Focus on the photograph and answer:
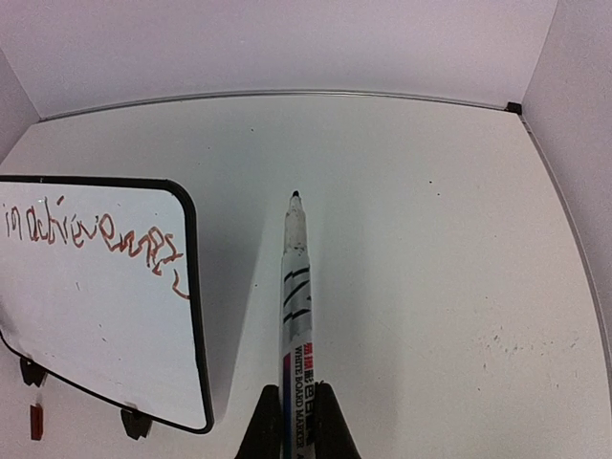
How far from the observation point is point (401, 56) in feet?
1.619

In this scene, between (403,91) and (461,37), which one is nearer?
(461,37)

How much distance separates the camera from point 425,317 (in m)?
0.305

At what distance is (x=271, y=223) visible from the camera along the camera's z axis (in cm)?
38.3

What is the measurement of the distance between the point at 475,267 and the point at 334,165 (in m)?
0.221

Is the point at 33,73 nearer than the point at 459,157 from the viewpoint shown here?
No

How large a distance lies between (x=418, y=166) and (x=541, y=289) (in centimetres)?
22.6

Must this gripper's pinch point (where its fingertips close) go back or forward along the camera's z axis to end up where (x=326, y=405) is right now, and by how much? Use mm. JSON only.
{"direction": "back", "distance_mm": 18}

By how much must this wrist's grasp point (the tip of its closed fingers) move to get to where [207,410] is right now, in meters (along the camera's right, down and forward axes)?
(-0.073, 0.089, 0.131)

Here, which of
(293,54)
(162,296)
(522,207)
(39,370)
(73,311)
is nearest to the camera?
(162,296)

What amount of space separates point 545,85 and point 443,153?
26.4cm

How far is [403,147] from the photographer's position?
1.455 feet

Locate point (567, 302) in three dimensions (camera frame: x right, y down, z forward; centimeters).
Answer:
(31.5, 8.4, 29.1)

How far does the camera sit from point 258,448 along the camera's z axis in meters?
0.062

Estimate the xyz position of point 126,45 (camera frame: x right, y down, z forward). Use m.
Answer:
(-0.335, -0.362, 0.512)

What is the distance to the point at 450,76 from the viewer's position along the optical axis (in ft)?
1.662

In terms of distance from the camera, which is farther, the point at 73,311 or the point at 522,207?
the point at 522,207

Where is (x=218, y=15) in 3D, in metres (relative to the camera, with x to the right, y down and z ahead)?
(-0.136, -0.365, 0.467)

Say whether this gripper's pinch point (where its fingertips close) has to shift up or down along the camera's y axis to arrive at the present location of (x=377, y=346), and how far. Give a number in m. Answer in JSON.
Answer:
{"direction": "down", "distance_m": 0.058}

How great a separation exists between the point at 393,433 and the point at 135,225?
26.6 cm

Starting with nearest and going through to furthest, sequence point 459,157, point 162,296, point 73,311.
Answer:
point 162,296 < point 73,311 < point 459,157

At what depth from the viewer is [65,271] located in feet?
0.699

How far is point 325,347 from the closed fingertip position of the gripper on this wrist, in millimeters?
213

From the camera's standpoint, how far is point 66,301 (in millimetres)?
223

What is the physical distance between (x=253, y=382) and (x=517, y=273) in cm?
30.9

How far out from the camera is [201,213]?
399mm

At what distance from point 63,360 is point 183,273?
19.5 centimetres
